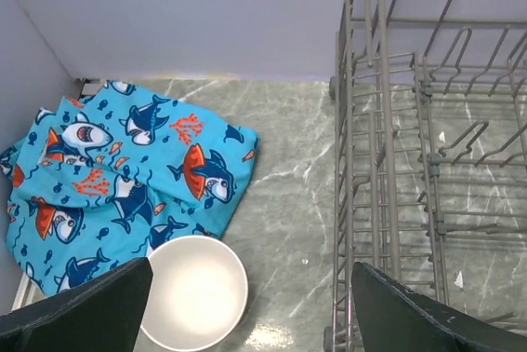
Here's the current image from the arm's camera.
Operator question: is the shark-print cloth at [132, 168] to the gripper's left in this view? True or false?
True.
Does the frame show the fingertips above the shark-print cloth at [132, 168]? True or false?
False.
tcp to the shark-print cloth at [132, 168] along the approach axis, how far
About 241 mm.
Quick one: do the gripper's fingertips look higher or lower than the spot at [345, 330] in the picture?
Higher.
